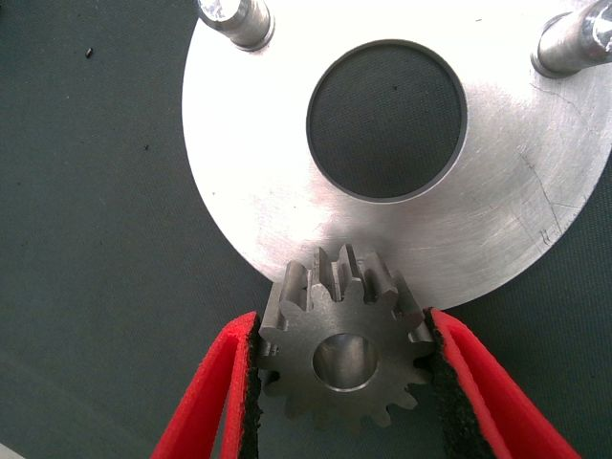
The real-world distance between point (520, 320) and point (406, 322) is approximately 80 mm.
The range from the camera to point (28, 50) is 136 mm.
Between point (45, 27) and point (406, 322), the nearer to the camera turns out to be point (406, 322).
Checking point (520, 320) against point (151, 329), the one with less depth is point (520, 320).
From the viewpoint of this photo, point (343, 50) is 116 mm away.
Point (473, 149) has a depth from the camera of 120 mm.
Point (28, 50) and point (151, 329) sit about 119 mm from each other.
